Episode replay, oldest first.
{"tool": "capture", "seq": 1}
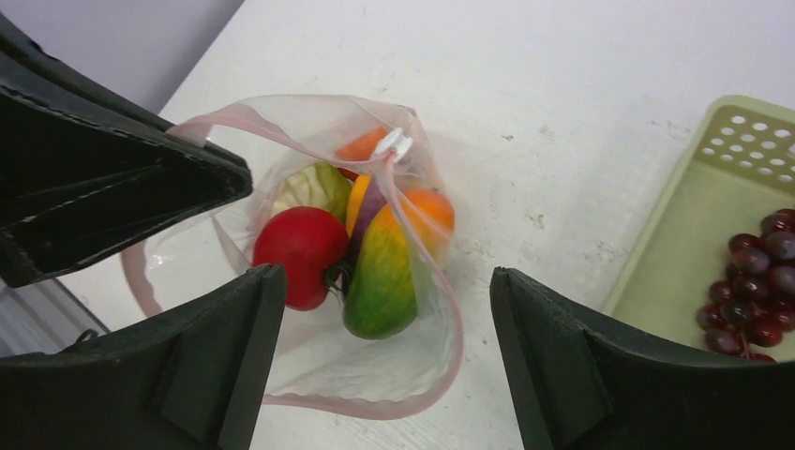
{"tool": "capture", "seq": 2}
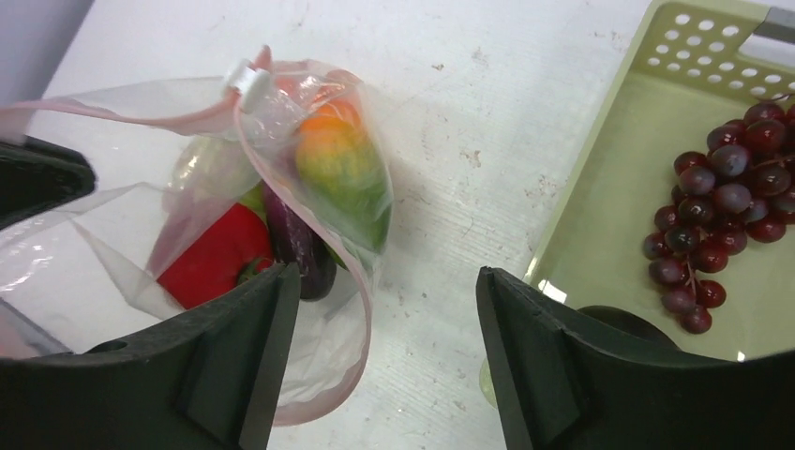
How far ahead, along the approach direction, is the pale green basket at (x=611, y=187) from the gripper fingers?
0.151 m
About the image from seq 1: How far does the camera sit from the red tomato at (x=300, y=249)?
0.300 m
